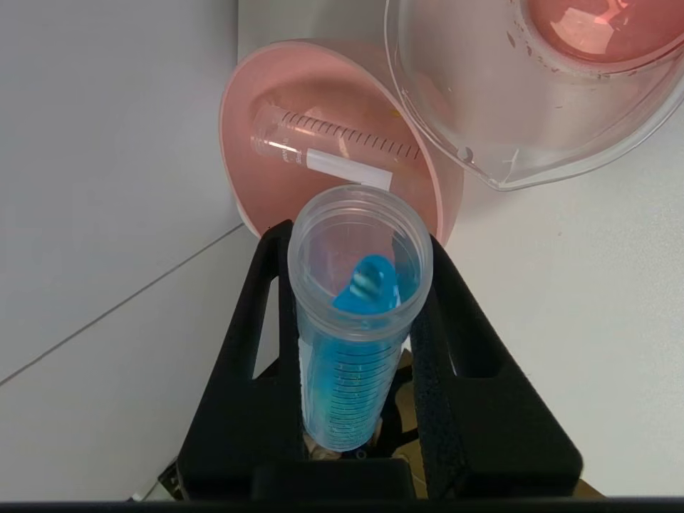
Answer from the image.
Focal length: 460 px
the empty graduated tube near 329,142 camera range ... 10.3 inches
the empty graduated tube near 329,142 to the point at 363,175 dist ... 1.1 inches
camera-to-blue tube near 355,335 distance ... 4.0 inches
the point at 561,352 camera distance ... 12.0 inches
the point at 664,484 vs the point at 108,286 closest ... the point at 664,484
